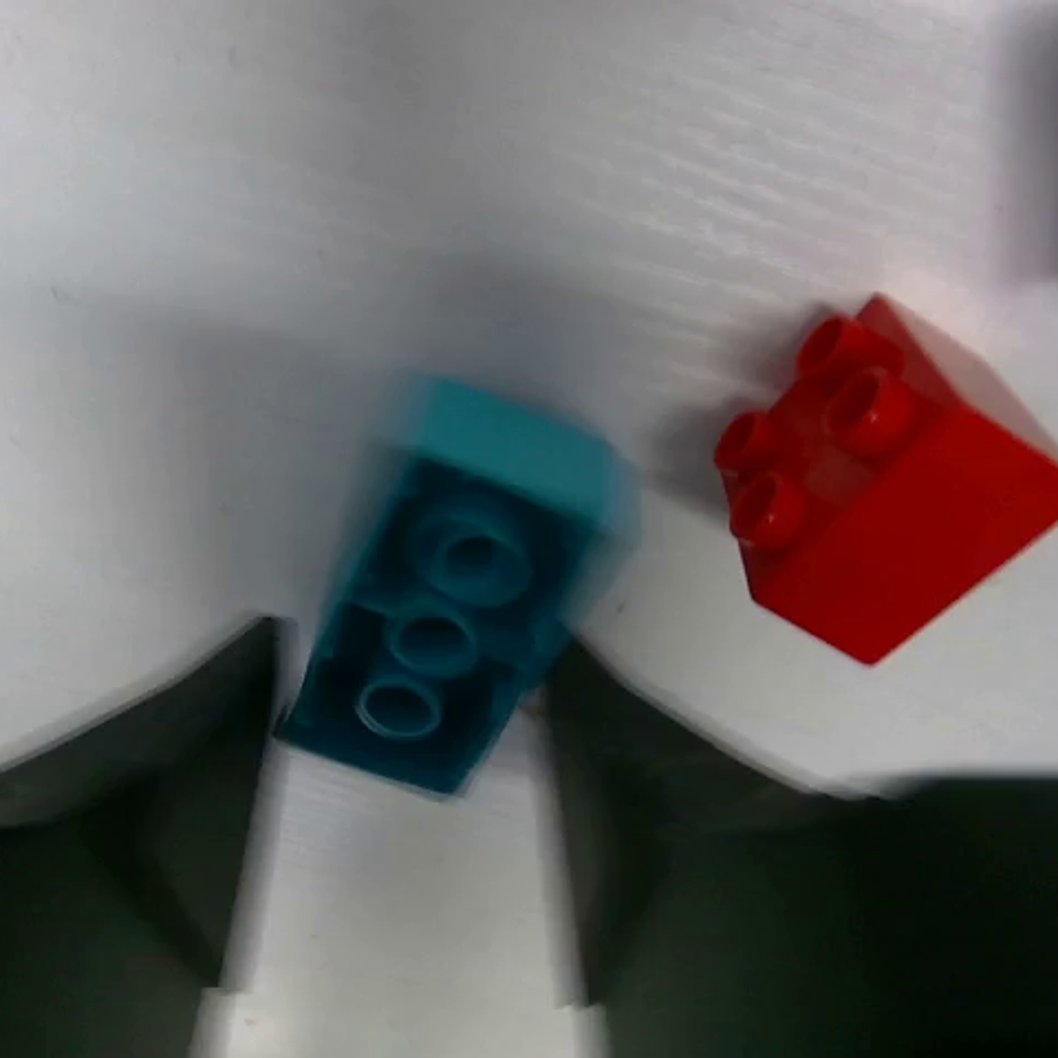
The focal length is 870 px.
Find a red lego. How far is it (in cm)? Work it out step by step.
Pixel: (898, 514)
Edges: (773, 611), (966, 397)
Span in the image = sqrt((966 - 773)**2 + (611 - 397)**2) = 288 px
Real span ~ 3.1 cm
Distance = focal length * real span / span in the image = 870 * 3.1 / 288 = 9.4 cm
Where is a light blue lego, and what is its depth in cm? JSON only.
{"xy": [457, 591], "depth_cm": 12.2}
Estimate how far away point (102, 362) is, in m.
0.131
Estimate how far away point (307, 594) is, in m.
0.152
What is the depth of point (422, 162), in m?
0.108
